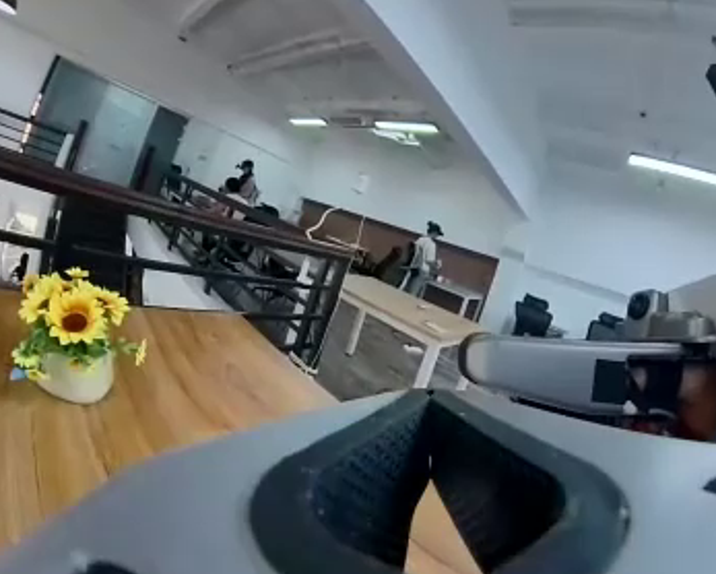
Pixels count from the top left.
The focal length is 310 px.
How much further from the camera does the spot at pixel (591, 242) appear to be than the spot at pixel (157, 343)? 2.84 metres.
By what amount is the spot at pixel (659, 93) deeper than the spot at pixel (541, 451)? 1.71 metres.
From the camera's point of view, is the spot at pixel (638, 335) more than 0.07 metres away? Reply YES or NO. YES.
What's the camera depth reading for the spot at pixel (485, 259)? 4.51 metres.
